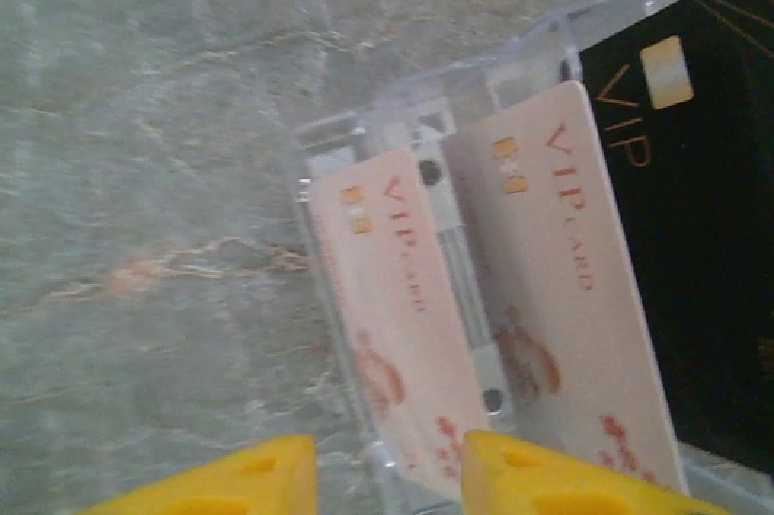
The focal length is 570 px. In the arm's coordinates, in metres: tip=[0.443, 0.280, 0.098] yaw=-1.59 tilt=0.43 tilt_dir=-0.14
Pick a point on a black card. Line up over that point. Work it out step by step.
Black card: at (717, 95)
Going straight down, the gripper lands at: (375, 371)
Gap right in the picture ≈ 0.052 m
Gap up in the picture ≈ 0.059 m
Picture right, in the arm's axes = (cos(yaw), sin(yaw)) = (cos(-1.59), sin(-1.59)) = (-0.019, -1.000)
Picture up, in the arm's axes = (-sin(yaw), cos(yaw)) = (1.000, -0.019)
Move = gap right × picture right + gap up × picture up = 0.052 × (-0.019, -1.000) + 0.059 × (1.000, -0.019) = (0.058, -0.053) m
Goal = tip + move = (0.443, 0.280) + (0.058, -0.053) = (0.501, 0.227) m
Distance to move = √(0.058² + (-0.053)²) = 0.079 m
Lined up already (within 0.02 m)? 0.079 ≥ 0.02, so no
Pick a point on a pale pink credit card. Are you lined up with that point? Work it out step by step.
Pale pink credit card: at (371, 210)
Going straight down, the gripper lands at: (375, 371)
Gap right in the picture ≈ -0.002 m
Gap up in the picture ≈ 0.042 m
Picture right, in the arm's axes = (cos(yaw), sin(yaw)) = (cos(-1.59), sin(-1.59)) = (-0.019, -1.000)
Picture up, in the arm's axes = (-sin(yaw), cos(yaw)) = (1.000, -0.019)
Move = gap right × picture right + gap up × picture up = -0.002 × (-0.019, -1.000) + 0.042 × (1.000, -0.019) = (0.042, 0.001) m
Goal = tip + move = (0.443, 0.280) + (0.042, 0.001) = (0.485, 0.281) m
Distance to move = √(0.042² + 0.001²) = 0.042 m
Lined up (within 0.02 m)? 0.042 ≥ 0.02, so no
